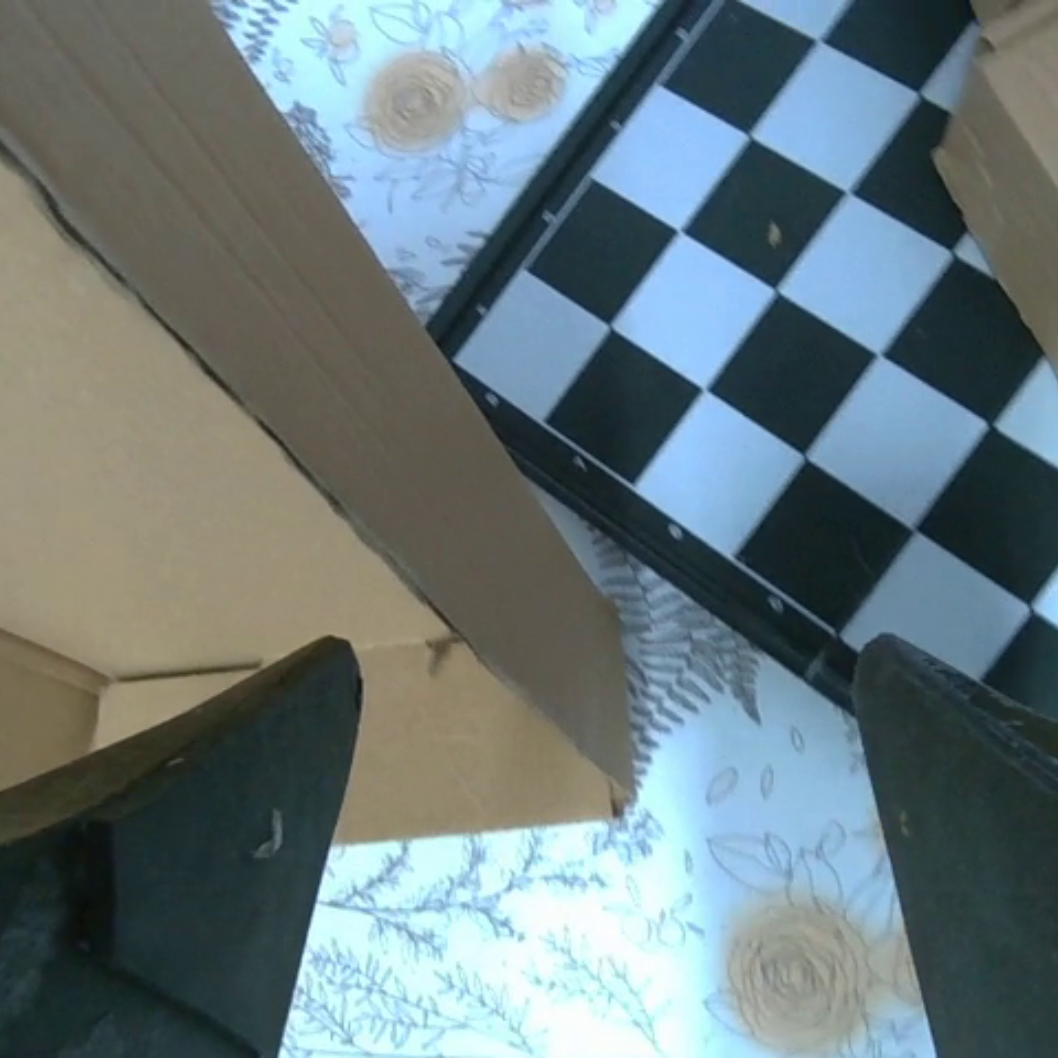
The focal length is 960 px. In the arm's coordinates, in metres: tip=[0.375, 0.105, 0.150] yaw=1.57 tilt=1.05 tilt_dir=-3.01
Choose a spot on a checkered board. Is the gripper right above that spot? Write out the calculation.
Checkered board: at (754, 347)
Where the gripper would land: (715, 672)
Error right in the image: about 0.016 m
Error up in the image: about 0.093 m
Image right, in the arm's axes = (cos(yaw), sin(yaw)) = (cos(1.57), sin(1.57)) = (0.001, 1.000)
Image up, in the arm's axes = (-sin(yaw), cos(yaw)) = (-1.000, 0.001)
Move = error right * image right + error up * image up = 0.016 * (0.001, 1.000) + 0.093 * (-1.000, 0.001) = (-0.093, 0.016) m
Target = tip + move = (0.375, 0.105) + (-0.093, 0.016) = (0.282, 0.121) m
Distance to move = sqrt((-0.093)^2 + 0.016^2) = 0.094 m
Lined up (within 0.02 m)? 0.094 >= 0.02, so no
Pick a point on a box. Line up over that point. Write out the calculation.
Box: at (1, 589)
Where the gripper would land: (715, 672)
Error right in the image: about -0.185 m
Error up in the image: about 0.022 m
Image right, in the arm's axes = (cos(yaw), sin(yaw)) = (cos(1.57), sin(1.57)) = (0.001, 1.000)
Image up, in the arm's axes = (-sin(yaw), cos(yaw)) = (-1.000, 0.001)
Move = error right * image right + error up * image up = -0.185 * (0.001, 1.000) + 0.022 * (-1.000, 0.001) = (-0.022, -0.185) m
Target = tip + move = (0.375, 0.105) + (-0.022, -0.185) = (0.353, -0.080) m
Distance to move = sqrt((-0.022)^2 + (-0.185)^2) = 0.186 m
Already lined up (within 0.02 m)? 0.186 >= 0.02, so no
